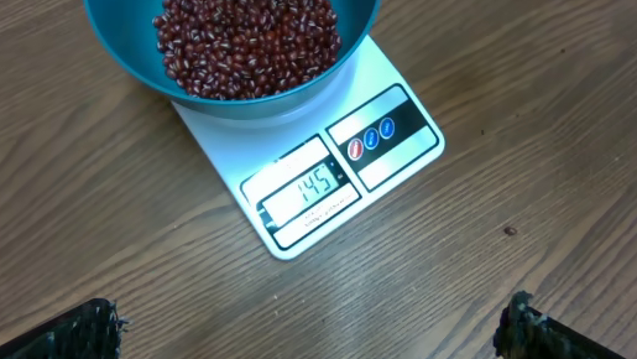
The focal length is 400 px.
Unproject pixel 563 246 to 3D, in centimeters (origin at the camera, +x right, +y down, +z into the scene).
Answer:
(18.2, 5.0, 29.9)

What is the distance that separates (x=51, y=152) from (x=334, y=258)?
0.739 ft

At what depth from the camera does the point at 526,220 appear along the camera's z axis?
30.2cm

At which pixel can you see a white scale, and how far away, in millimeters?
[233, 147], 282 millimeters

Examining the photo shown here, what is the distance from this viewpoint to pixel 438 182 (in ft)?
1.003

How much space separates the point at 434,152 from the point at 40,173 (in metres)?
0.292

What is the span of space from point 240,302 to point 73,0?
11.17 inches

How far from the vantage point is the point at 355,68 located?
0.987ft

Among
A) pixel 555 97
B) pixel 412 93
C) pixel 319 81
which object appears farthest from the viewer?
pixel 555 97

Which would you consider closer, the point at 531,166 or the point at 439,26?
the point at 531,166

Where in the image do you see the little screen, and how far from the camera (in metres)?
(311, 188), 0.283 metres

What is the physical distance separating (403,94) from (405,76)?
3.5 centimetres

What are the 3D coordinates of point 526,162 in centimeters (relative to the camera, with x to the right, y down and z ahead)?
(16.2, -1.3, 31.4)

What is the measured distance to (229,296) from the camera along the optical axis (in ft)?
0.911

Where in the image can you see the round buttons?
(371, 138)

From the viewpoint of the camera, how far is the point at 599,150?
32.0 centimetres

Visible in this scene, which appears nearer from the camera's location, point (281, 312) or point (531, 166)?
point (281, 312)

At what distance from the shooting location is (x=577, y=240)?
0.985 feet

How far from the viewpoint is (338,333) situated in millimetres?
275

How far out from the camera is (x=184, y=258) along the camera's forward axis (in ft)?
0.927
